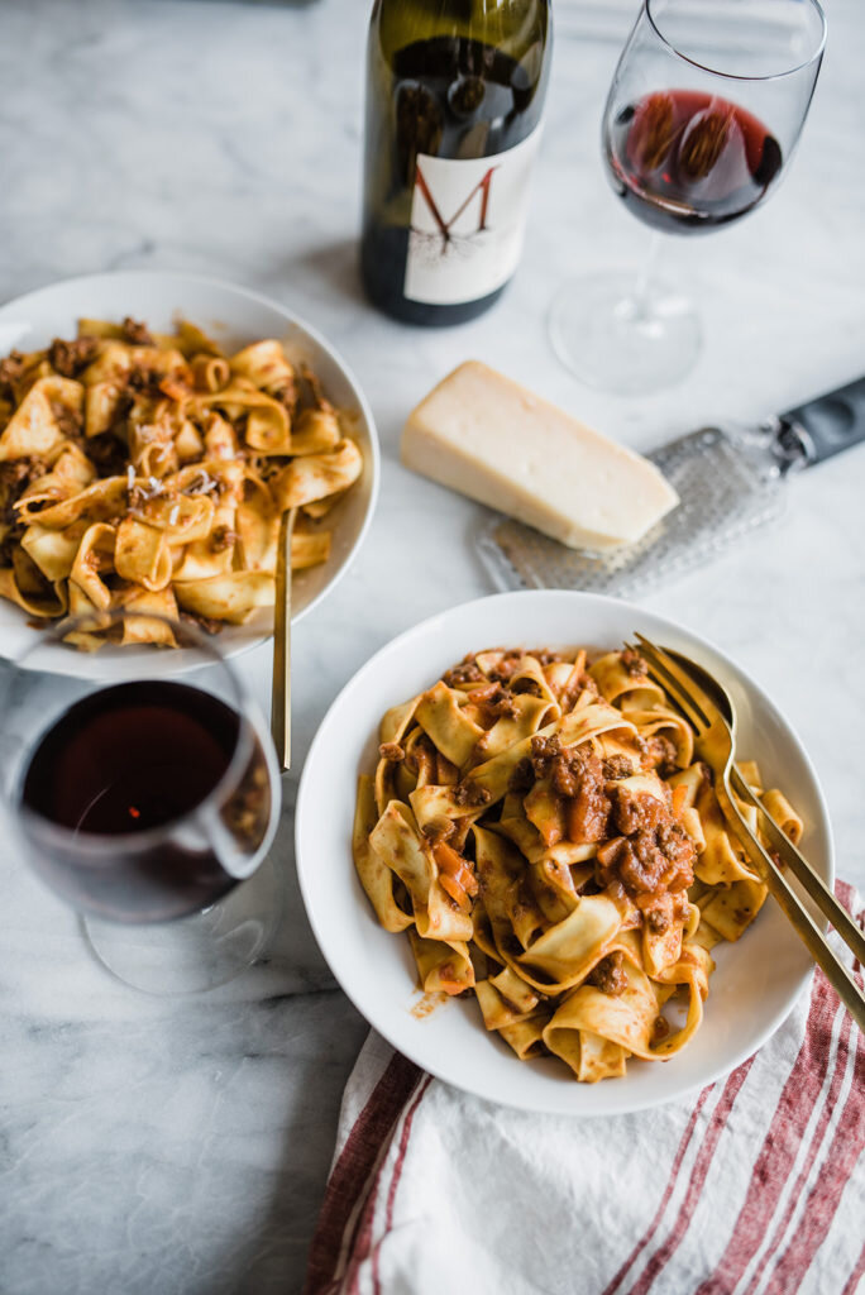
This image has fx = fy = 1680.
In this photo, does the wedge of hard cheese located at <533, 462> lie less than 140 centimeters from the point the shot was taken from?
Yes
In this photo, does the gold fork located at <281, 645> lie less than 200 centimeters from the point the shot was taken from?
Yes
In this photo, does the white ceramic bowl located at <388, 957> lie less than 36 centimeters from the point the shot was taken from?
No
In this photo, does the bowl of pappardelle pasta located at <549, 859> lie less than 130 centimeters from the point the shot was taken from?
Yes
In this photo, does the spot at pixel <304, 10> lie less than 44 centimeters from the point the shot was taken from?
No
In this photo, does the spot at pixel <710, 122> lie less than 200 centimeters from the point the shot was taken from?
Yes
